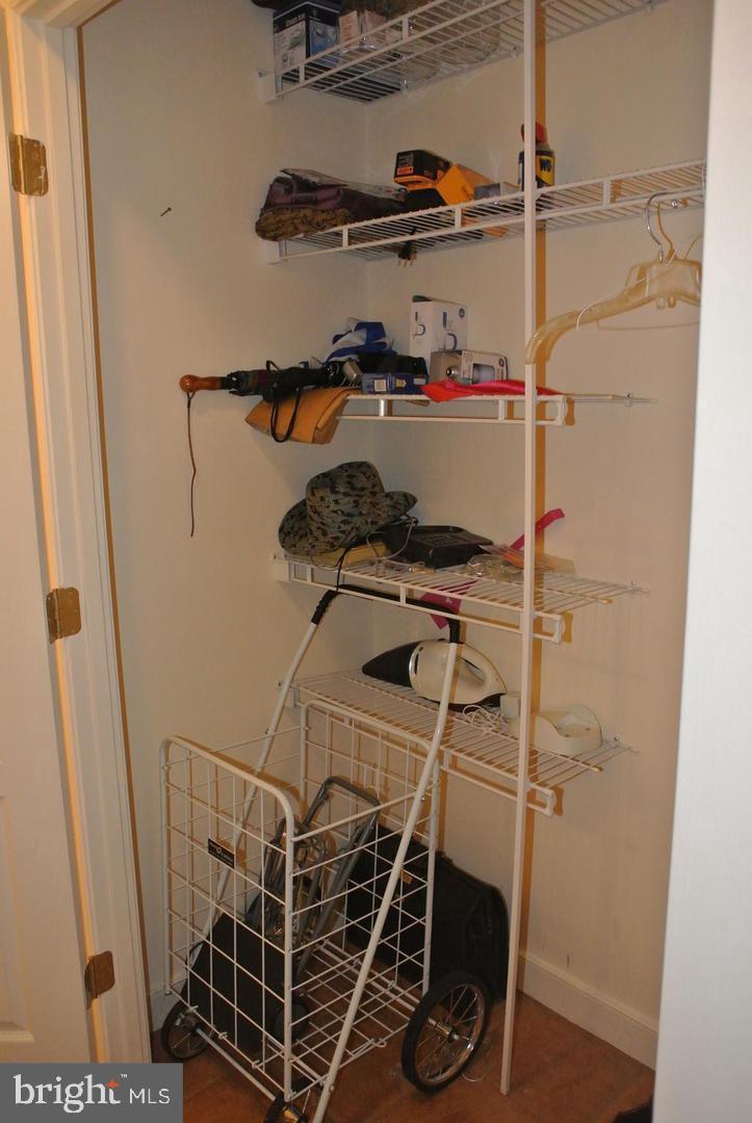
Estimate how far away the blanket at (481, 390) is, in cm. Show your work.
Opposite edges: (426, 397), (556, 391)
True size ≈ 24.1 cm
Size in pixels = sqrt((556 - 426)^2 + (397 - 391)^2) = 130 px
Focal length ≈ 840 px
Distance = focal length * true size / size in pixels = 840 * 24.1 / 130 = 155.7 cm
